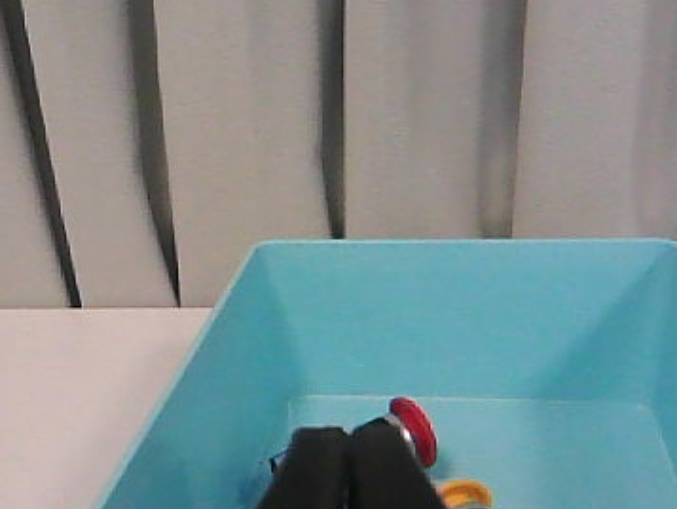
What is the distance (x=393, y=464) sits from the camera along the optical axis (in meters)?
0.100

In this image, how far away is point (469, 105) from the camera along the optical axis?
2.064 feet

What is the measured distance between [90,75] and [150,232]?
12.4 cm

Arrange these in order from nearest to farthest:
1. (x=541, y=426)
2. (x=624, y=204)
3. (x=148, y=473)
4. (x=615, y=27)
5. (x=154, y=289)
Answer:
(x=148, y=473), (x=541, y=426), (x=615, y=27), (x=624, y=204), (x=154, y=289)

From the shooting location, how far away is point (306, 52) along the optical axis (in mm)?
615

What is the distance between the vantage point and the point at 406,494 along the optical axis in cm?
9.3

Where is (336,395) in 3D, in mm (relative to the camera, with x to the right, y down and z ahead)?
(-1, 86, 567)

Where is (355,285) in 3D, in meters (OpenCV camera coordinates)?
(0.010, 0.018, 0.540)

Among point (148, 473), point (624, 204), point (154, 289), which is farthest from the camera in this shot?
point (154, 289)

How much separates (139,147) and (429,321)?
25.5 cm

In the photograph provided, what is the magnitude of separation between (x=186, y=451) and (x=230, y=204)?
0.291 m

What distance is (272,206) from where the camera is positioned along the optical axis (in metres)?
0.661

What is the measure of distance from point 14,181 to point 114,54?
12.7cm

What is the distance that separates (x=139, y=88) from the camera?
0.649 m

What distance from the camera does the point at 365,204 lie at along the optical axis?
2.146 feet

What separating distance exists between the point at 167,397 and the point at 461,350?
0.218 metres

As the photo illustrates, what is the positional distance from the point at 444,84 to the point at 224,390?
0.272 m

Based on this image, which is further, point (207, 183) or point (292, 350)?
point (207, 183)

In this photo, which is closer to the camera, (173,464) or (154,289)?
(173,464)

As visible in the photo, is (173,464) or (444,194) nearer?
(173,464)

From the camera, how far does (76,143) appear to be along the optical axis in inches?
25.54

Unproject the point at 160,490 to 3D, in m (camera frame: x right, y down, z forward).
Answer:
(-0.070, 0.093, 0.366)

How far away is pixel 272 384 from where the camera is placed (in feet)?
1.785
